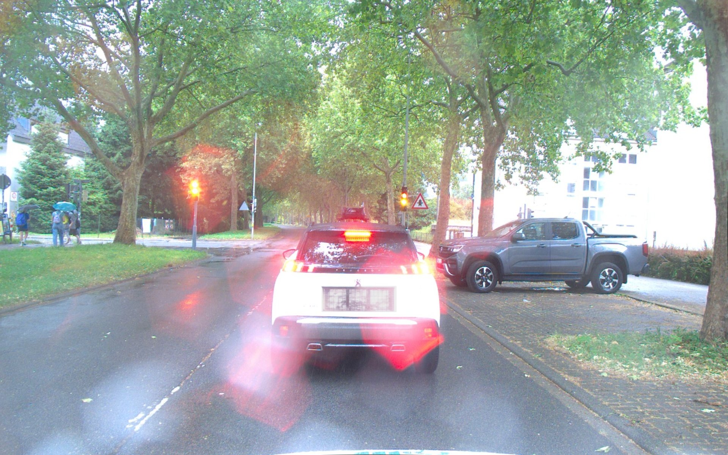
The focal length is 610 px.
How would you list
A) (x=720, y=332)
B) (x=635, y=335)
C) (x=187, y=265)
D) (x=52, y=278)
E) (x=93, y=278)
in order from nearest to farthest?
(x=720, y=332) < (x=635, y=335) < (x=52, y=278) < (x=93, y=278) < (x=187, y=265)

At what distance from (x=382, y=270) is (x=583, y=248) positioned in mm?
10690

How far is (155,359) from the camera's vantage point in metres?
6.75

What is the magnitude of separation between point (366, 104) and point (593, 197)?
34.4 m

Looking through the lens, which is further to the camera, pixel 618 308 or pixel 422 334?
pixel 618 308

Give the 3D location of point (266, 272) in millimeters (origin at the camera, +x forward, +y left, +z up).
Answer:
(6005, 1013, -455)

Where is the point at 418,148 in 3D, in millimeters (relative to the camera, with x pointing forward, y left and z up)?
(36202, -2838, 4246)

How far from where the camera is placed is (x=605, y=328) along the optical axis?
9627mm

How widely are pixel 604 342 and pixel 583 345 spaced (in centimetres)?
38

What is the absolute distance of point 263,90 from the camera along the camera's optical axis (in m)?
30.2

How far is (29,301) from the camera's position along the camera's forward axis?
10726 millimetres

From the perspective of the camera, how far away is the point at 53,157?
1894 inches

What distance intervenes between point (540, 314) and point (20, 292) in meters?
9.59

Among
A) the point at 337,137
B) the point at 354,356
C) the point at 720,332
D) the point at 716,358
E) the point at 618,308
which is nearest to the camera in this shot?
the point at 354,356

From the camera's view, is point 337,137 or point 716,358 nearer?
point 716,358

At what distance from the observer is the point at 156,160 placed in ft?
207

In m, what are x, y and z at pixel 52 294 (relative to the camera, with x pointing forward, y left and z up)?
(11.72, 6.07, -1.28)

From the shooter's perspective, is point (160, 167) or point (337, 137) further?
point (160, 167)

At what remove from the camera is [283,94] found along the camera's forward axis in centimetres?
2958

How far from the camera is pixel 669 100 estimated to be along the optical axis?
15.0 metres

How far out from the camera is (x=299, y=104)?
2801 centimetres

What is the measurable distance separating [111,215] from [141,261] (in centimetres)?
4030

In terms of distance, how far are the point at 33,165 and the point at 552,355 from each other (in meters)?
50.2
